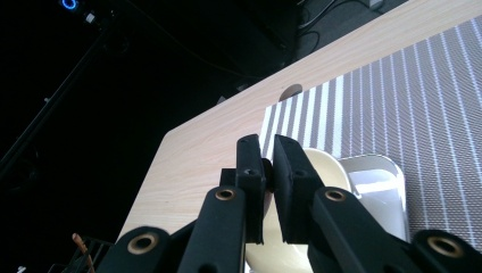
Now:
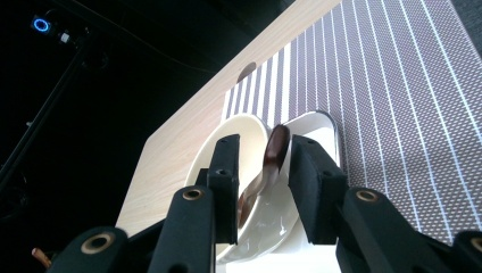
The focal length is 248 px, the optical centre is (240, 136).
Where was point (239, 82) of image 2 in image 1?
[282, 101]
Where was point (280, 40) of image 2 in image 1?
[331, 69]
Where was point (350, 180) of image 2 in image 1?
[410, 224]
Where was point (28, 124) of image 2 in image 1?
[46, 100]
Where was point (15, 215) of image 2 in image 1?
[23, 188]
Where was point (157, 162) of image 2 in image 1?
[180, 159]
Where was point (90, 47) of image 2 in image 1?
[113, 30]
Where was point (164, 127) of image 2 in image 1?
[188, 126]
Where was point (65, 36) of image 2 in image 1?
[90, 17]
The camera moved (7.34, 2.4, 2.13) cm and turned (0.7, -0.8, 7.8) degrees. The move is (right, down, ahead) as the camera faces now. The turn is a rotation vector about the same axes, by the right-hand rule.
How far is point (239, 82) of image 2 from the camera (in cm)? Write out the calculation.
In image 1: (282, 101)
Lens distortion: small
Without the rotation = (282, 101) rotated by (-0.7, 0.8, -7.8) degrees = (281, 98)
Parallax in x = 281 - 239 = 42 px
Pixels from centre = 281 - 240 = 41 px
Depth = (focal length × move right - pixels from centre × move ahead) / parallax = (248 × 7.34 - 41 × 2.13) / 42 = (1820.32 - 87.33) / 42 = 1732.99 / 42 = 41.3 cm
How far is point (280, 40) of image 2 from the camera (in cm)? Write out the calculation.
In image 1: (331, 69)
Lens distortion: small
Without the rotation = (331, 69) rotated by (-0.7, 0.8, -7.8) degrees = (325, 60)
Parallax in x = 325 - 280 = 45 px
Pixels from centre = 325 - 240 = 85 px
Depth = (focal length × move right - pixels from centre × move ahead) / parallax = (248 × 7.34 - 85 × 2.13) / 45 = (1820.32 - 181.05) / 45 = 1639.27 / 45 = 36.4 cm
